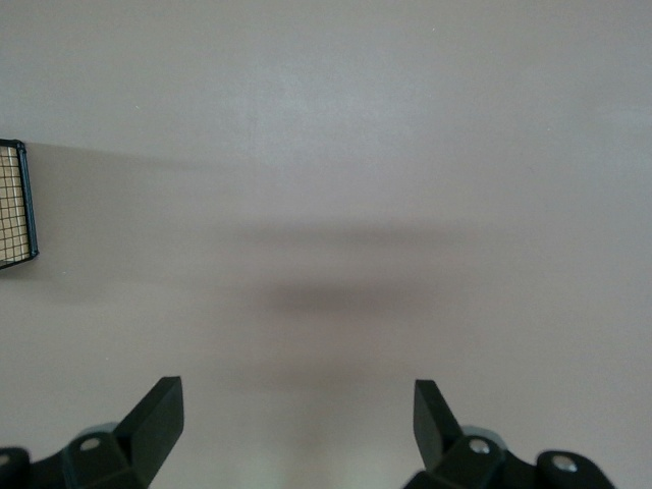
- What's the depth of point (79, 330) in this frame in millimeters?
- Maybe 570 mm.
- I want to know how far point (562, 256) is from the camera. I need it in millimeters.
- Its depth is about 556 mm.
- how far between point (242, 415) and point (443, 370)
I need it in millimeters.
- It comes to 312 mm.
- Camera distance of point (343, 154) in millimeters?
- I'd estimate 524 mm.
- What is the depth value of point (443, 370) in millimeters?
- 590 mm or so.
